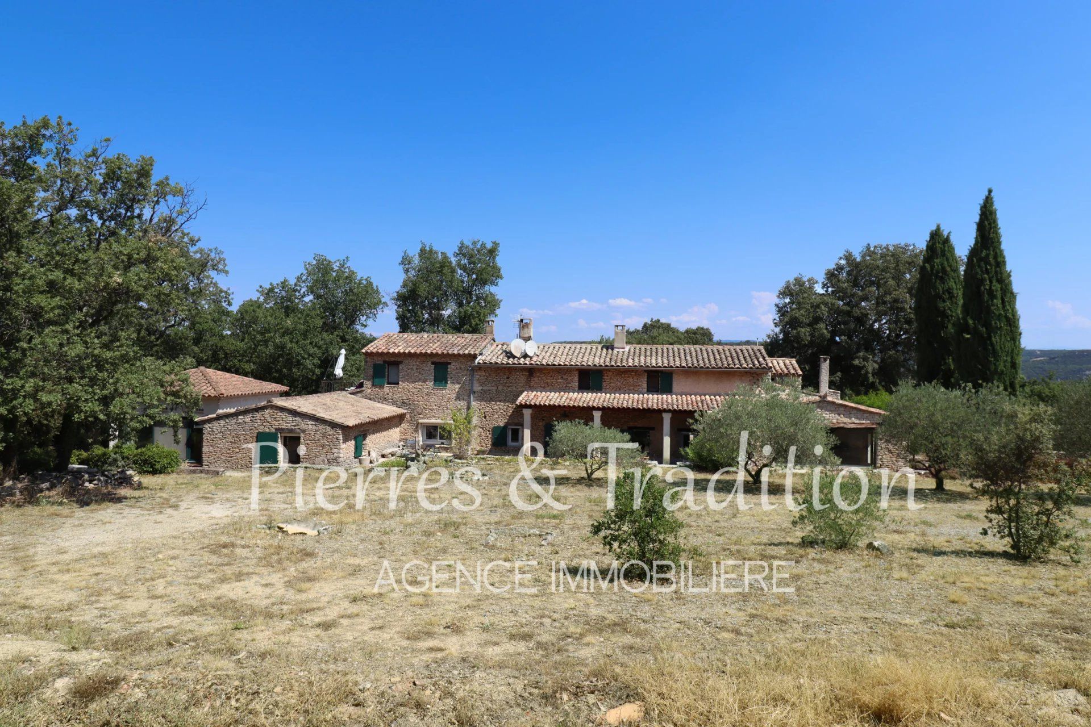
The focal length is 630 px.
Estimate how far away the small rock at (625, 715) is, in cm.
587.5
